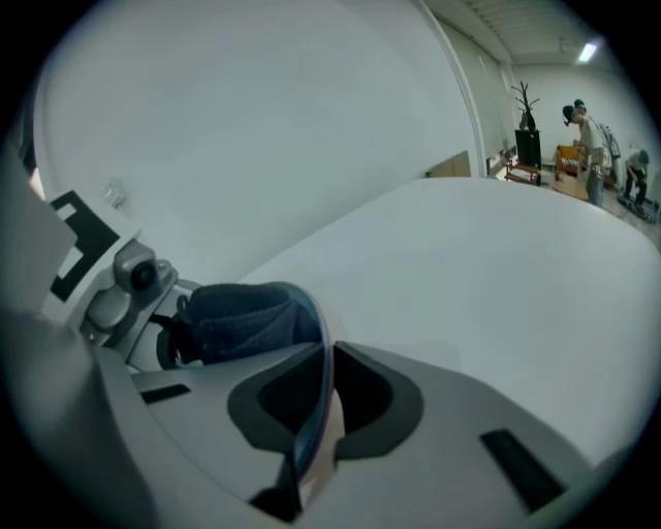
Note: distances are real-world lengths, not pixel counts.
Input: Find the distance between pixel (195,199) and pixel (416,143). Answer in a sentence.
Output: The vector from pixel (195,199) to pixel (416,143) has a length of 88.7 cm.
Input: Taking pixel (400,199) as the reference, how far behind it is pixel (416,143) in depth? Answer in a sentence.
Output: Pixel (416,143) sits deeper in the scene than pixel (400,199), by 19.2 cm.
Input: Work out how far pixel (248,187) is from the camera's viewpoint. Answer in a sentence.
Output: Along the camera's viewing axis, pixel (248,187) is 39.5 cm out.
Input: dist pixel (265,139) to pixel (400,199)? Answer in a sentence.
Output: Pixel (400,199) lies at a distance from pixel (265,139) of about 41.7 cm.
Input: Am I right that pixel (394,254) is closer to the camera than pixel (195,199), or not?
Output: Yes
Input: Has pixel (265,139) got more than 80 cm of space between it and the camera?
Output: No
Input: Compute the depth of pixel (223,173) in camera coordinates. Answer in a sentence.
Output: Pixel (223,173) is at a depth of 35.0 cm.
